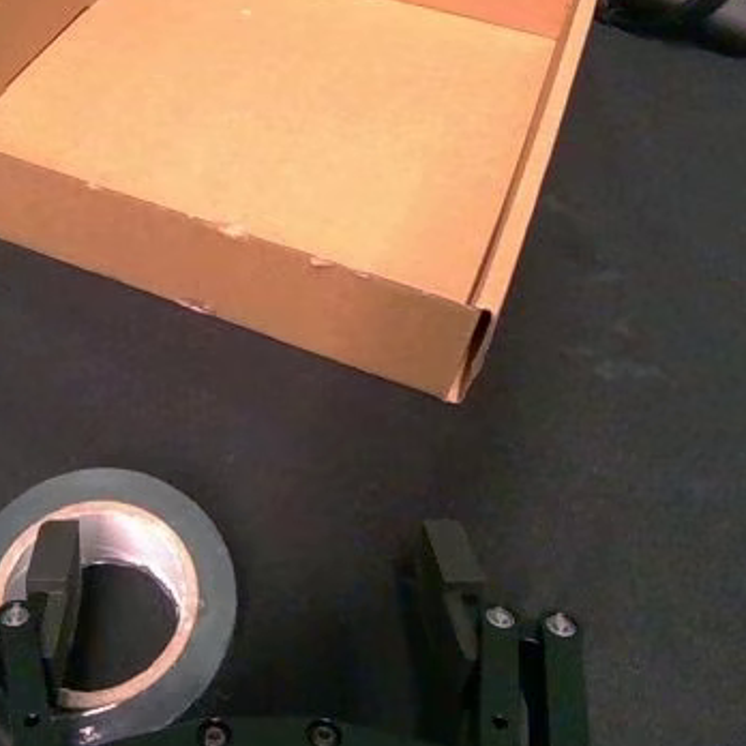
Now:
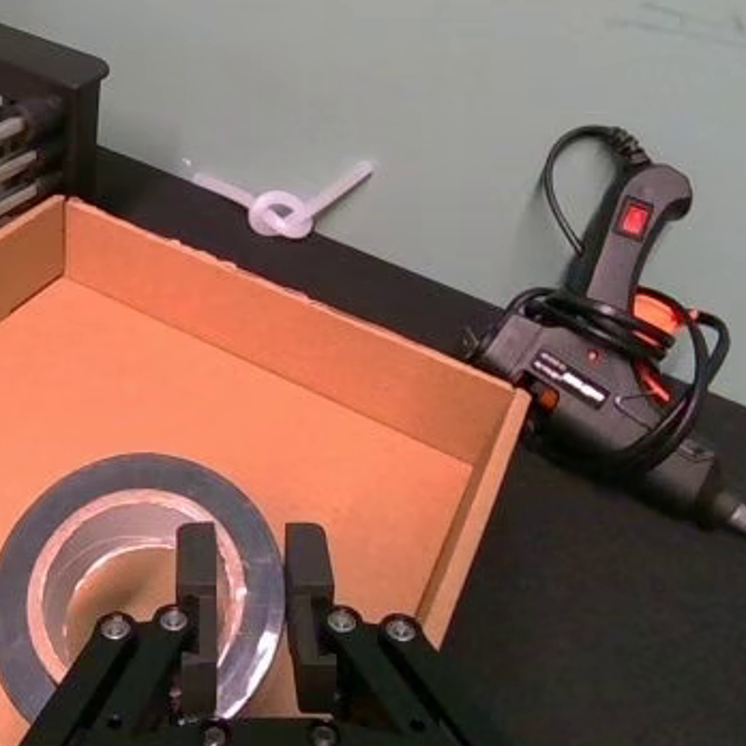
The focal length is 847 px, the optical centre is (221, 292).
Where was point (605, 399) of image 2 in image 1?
out of view
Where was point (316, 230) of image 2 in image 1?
out of view
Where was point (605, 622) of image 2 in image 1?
[683, 132]
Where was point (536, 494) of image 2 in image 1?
[614, 55]
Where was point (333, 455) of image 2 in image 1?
[433, 44]
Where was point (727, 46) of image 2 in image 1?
out of view
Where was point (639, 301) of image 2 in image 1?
out of view
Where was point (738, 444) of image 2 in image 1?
out of view
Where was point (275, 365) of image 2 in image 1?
out of view
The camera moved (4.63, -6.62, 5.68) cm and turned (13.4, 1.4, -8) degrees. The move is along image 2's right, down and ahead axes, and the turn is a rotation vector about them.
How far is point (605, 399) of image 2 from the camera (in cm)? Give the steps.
Match in image 1: out of view, so can't triangulate
Depth: about 30.7 cm
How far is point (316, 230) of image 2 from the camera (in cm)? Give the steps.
Match in image 1: out of view, so can't triangulate
Depth: about 43.8 cm
